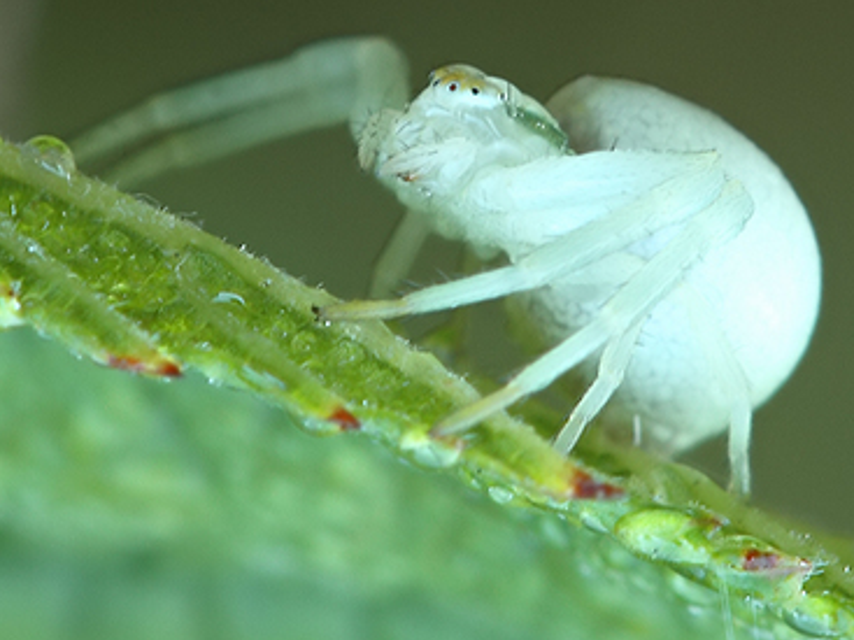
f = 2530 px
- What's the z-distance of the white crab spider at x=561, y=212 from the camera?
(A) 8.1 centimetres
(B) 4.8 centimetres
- B
